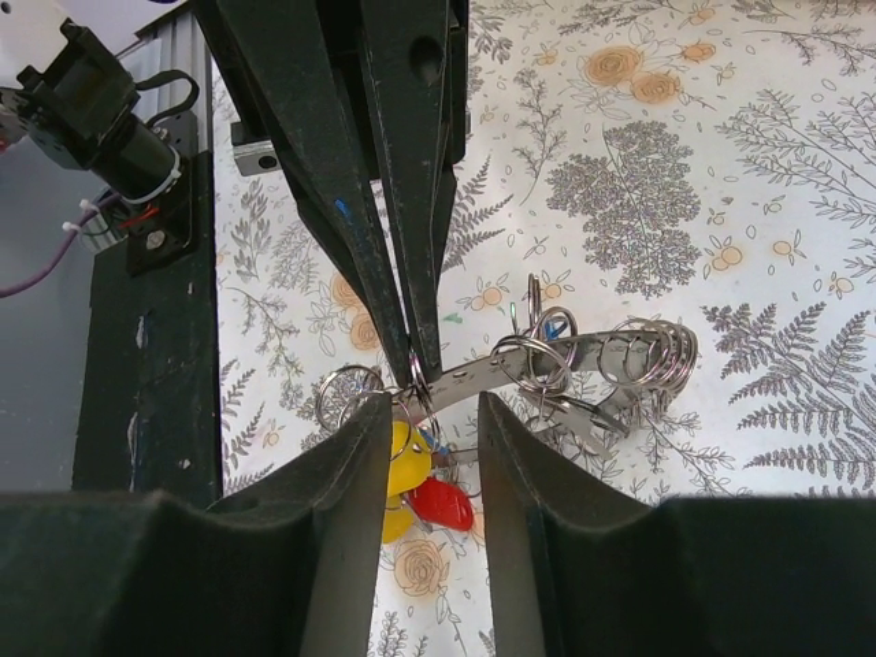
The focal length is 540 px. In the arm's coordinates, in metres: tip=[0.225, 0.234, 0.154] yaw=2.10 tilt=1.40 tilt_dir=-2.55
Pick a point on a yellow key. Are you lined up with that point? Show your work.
Yellow key: at (412, 466)
Spot straight below the gripper: (529, 508)
Error right in the picture ≈ -0.012 m
Error up in the picture ≈ -0.011 m (measured parallel to the ground, though from here the point appears above the landing spot)
Picture right, in the arm's axes = (cos(yaw), sin(yaw)) = (cos(2.10), sin(2.10)) = (-0.505, 0.863)
Picture up, in the arm's axes = (-sin(yaw), cos(yaw)) = (-0.863, -0.505)
Move = error right × picture right + error up × picture up = -0.012 × (-0.505, 0.863) + (-0.011) × (-0.863, -0.505) = (0.016, -0.005) m
Target = tip + move = (0.225, 0.234) + (0.016, -0.005) = (0.241, 0.229) m
Length of the move = √(0.016² + (-0.005)²) = 0.017 m
Lined up (within 0.02 m)? 0.017 < 0.02, so yes
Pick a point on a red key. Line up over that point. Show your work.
Red key: at (440, 503)
Spot straight below the gripper: (529, 508)
Error right in the picture ≈ -0.037 m
Error up in the picture ≈ 0.000 m
Picture right, in the arm's axes = (cos(yaw), sin(yaw)) = (cos(2.10), sin(2.10)) = (-0.505, 0.863)
Picture up, in the arm's axes = (-sin(yaw), cos(yaw)) = (-0.863, -0.505)
Move = error right × picture right + error up × picture up = -0.037 × (-0.505, 0.863) + 0.000 × (-0.863, -0.505) = (0.019, -0.032) m
Target = tip + move = (0.225, 0.234) + (0.019, -0.032) = (0.244, 0.202) m
Length of the move = √(0.019² + (-0.032)²) = 0.037 m
Lined up before the move (within 0.02 m)? 0.037 ≥ 0.02, so no
